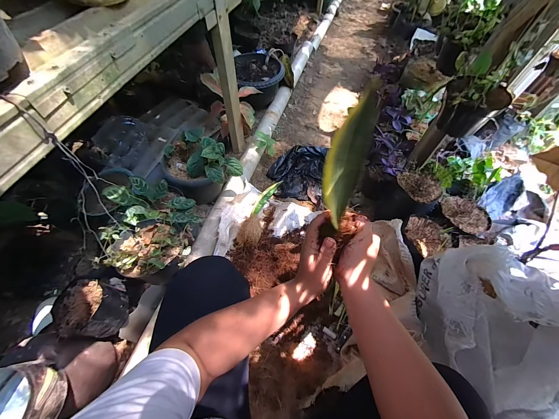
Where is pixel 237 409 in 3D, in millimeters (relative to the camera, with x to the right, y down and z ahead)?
(-78, 372, 449)

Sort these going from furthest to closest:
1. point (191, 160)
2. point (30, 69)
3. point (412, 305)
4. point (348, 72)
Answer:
point (348, 72)
point (191, 160)
point (412, 305)
point (30, 69)

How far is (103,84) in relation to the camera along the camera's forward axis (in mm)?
442

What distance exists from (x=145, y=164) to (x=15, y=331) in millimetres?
714

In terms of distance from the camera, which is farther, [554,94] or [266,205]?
[554,94]

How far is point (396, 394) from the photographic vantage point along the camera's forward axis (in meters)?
0.30

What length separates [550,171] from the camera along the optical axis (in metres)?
0.98

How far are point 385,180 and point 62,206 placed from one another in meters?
1.38

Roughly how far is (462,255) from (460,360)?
0.805 ft

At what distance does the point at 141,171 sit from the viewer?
3.523 feet

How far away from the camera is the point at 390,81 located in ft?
5.19

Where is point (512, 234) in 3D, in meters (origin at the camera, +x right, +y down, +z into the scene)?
(0.971, 0.104, 1.004)

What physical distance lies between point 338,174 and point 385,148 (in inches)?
41.88

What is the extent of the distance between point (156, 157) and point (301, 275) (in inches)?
39.51

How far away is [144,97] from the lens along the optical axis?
1258mm

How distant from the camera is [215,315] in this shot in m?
0.39

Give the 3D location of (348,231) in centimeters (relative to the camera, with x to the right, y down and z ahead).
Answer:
(10.9, 3.4, 37.7)

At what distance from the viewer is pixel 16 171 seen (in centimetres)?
34.6

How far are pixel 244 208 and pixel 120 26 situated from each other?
70.9 centimetres

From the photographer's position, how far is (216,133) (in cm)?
121.4

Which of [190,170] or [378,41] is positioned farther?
[378,41]

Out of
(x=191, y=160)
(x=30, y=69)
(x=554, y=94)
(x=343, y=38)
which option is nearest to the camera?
(x=30, y=69)

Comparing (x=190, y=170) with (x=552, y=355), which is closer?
(x=552, y=355)
